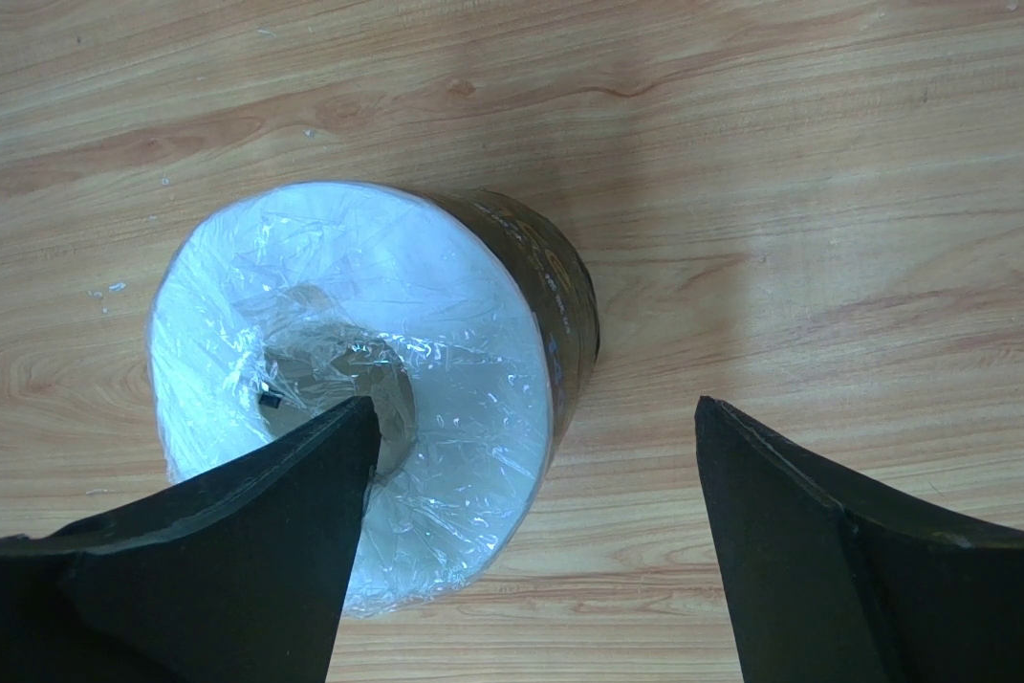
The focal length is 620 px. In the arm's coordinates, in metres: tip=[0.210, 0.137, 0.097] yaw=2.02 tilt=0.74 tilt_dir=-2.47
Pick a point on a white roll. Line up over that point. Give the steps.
White roll: pixel (338, 295)
Going straight down, the gripper lands at: (534, 413)
Offset right in the picture: about -0.036 m
Offset up in the picture: about 0.031 m
Picture right, in the arm's axes = (cos(yaw), sin(yaw)) = (cos(2.02), sin(2.02)) = (-0.434, 0.901)
Picture up, in the arm's axes = (-sin(yaw), cos(yaw)) = (-0.901, -0.434)
Move = offset right * picture right + offset up * picture up = -0.036 * (-0.434, 0.901) + 0.031 * (-0.901, -0.434) = (-0.012, -0.046) m
Target = tip + move = (0.210, 0.137) + (-0.012, -0.046) = (0.198, 0.091) m
Length of the move = sqrt((-0.012)^2 + (-0.046)^2) = 0.048 m
Lined up before the move (within 0.02 m)? 0.048 >= 0.02, so no
